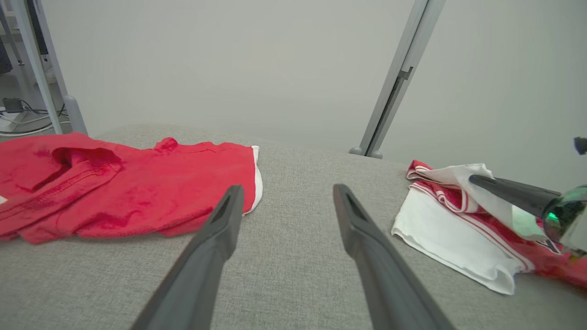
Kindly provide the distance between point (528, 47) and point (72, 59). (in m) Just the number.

1.264

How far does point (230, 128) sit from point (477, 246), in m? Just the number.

0.673

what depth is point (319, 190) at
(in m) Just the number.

0.288

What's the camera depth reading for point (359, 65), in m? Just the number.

0.608

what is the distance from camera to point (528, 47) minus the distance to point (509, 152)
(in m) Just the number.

-0.164

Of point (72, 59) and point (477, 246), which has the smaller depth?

point (477, 246)

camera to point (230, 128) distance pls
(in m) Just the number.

0.728

